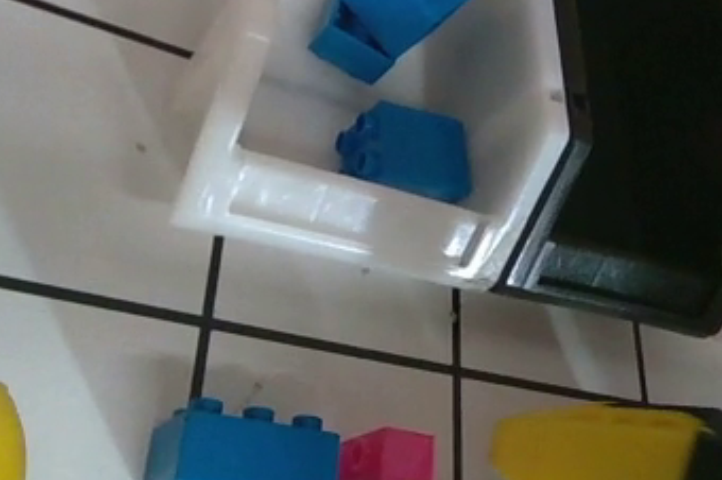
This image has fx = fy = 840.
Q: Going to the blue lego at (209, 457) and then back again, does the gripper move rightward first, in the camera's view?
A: No
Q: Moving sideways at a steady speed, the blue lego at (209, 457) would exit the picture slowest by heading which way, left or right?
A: Right
